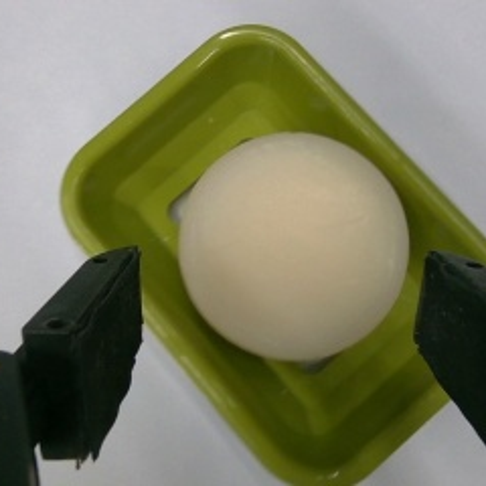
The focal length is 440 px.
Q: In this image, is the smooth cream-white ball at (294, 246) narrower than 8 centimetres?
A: Yes
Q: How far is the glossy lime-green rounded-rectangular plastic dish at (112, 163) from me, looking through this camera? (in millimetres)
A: Approx. 142 millimetres
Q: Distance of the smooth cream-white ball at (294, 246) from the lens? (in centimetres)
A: Approx. 12.2 centimetres
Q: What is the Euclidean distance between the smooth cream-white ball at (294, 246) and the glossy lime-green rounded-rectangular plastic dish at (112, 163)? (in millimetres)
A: Approx. 65 millimetres
